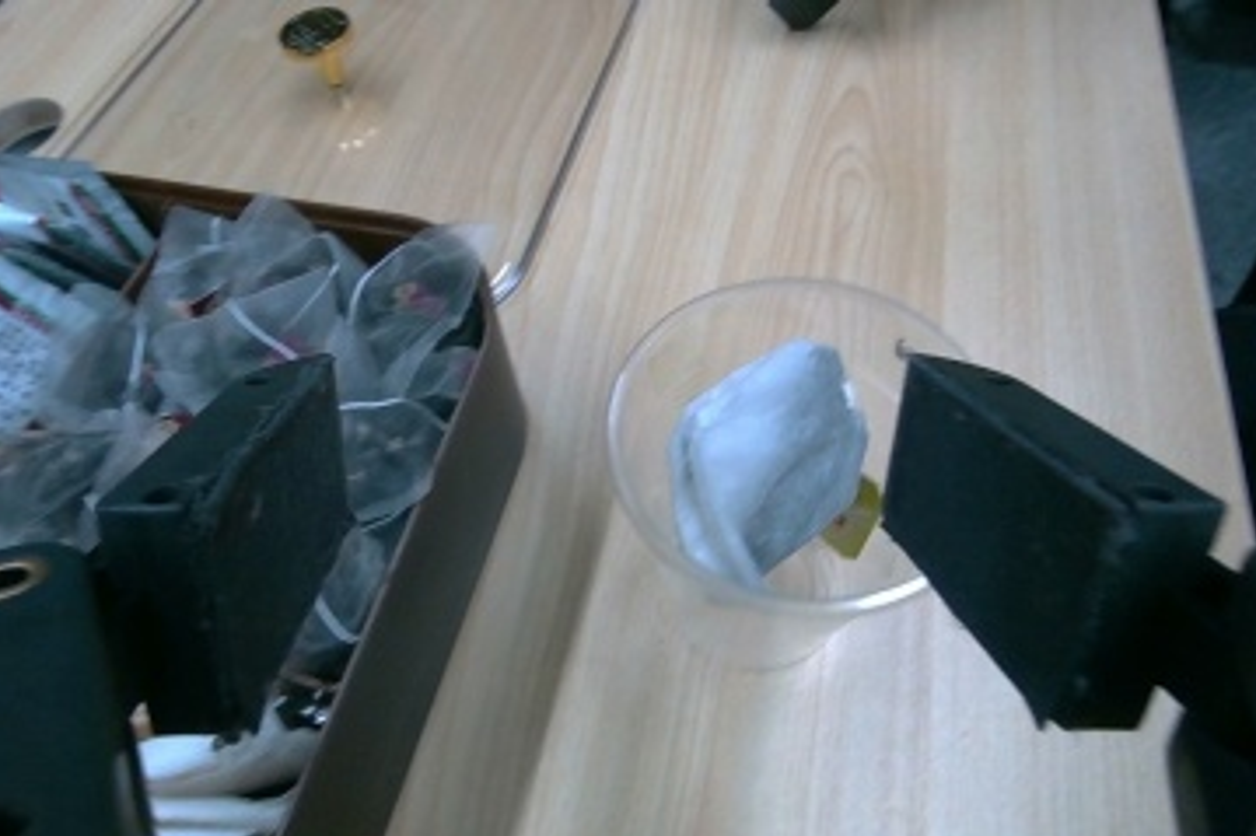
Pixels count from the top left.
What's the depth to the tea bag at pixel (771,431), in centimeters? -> about 15 cm
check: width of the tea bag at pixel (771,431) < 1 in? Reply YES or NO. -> NO
